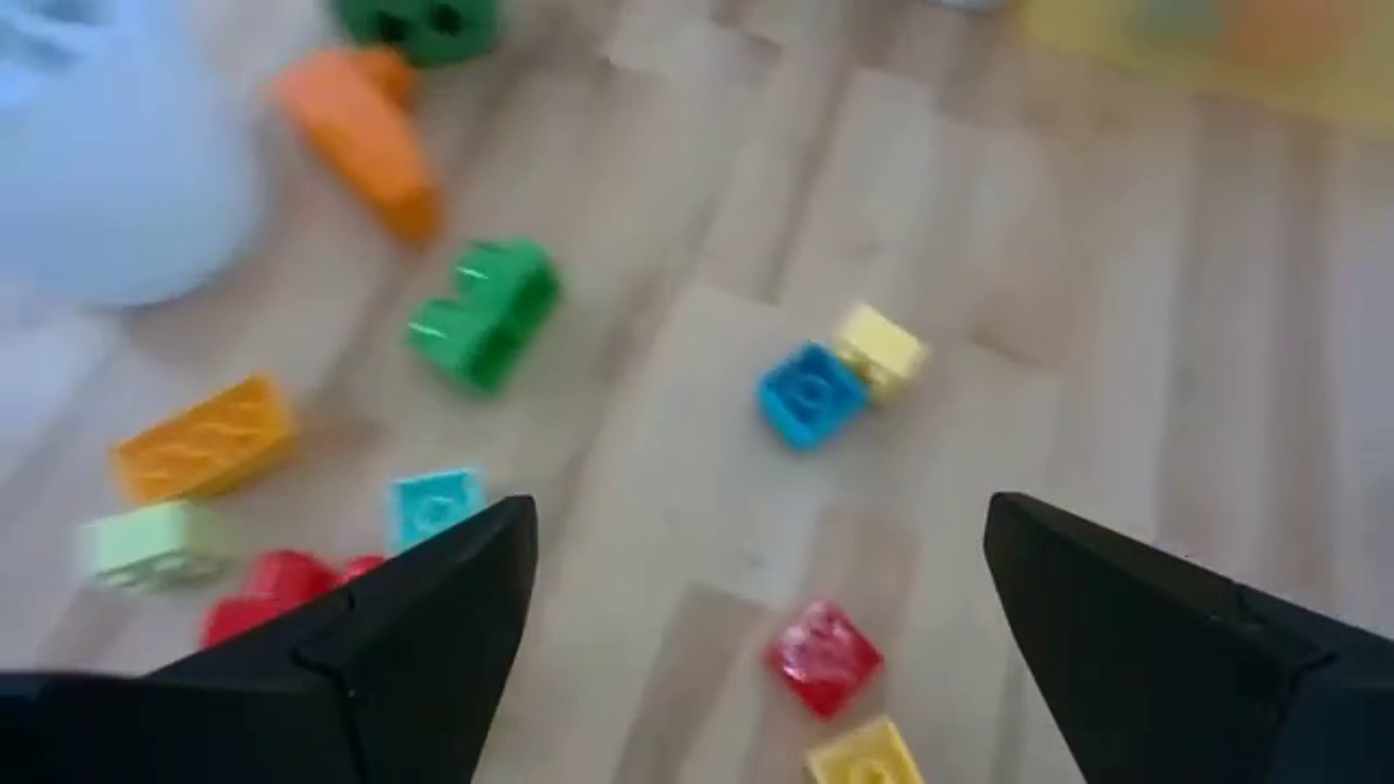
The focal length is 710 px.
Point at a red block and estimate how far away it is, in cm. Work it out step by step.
Pixel: (822, 652)
Edges: (791, 625), (858, 693)
Span in pixels = sqrt((858 - 791)^2 + (693 - 625)^2) = 95 px
Real span: about 3.3 cm
Distance = focal length * real span / span in pixels = 710 * 3.3 / 95 = 24.7 cm
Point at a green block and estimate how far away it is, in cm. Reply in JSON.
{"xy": [484, 314], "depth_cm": 28.4}
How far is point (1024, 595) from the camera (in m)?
0.096
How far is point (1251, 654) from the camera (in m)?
0.061
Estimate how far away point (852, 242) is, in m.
0.337
